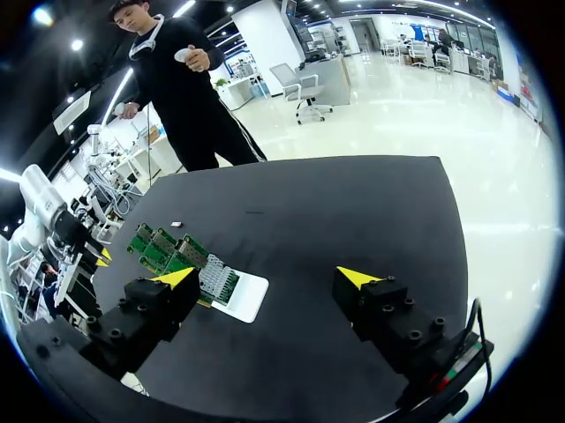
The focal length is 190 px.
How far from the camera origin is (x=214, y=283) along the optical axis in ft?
0.755

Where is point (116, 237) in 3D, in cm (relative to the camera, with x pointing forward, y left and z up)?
(65.4, 74.8, -15.3)

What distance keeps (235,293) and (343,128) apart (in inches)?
85.91

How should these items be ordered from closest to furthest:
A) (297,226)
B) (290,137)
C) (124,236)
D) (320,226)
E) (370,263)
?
(370,263) → (320,226) → (297,226) → (124,236) → (290,137)

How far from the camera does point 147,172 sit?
11.256ft

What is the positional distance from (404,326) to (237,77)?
17.598ft

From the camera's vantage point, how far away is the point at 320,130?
6.850 ft

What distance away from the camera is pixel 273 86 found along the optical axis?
390.2 centimetres

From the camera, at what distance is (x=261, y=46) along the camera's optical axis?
313.0cm

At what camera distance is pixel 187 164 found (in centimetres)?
105.4

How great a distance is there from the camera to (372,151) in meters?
1.526

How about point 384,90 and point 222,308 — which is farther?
point 384,90

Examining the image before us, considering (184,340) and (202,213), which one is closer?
(184,340)

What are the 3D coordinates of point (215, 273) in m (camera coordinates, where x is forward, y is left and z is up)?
(0.230, 0.075, -0.091)

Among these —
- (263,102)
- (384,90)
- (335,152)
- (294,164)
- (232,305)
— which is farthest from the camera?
(263,102)

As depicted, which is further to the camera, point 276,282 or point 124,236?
point 124,236

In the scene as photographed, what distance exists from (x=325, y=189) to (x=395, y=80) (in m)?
4.122

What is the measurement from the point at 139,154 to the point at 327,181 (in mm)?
4172

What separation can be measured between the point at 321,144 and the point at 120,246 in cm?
194.5

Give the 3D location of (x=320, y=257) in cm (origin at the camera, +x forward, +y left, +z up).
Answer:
(27.6, -7.6, -8.1)

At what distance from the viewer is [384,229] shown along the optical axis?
25.9cm

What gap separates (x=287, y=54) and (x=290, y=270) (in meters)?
4.579

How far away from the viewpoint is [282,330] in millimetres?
221
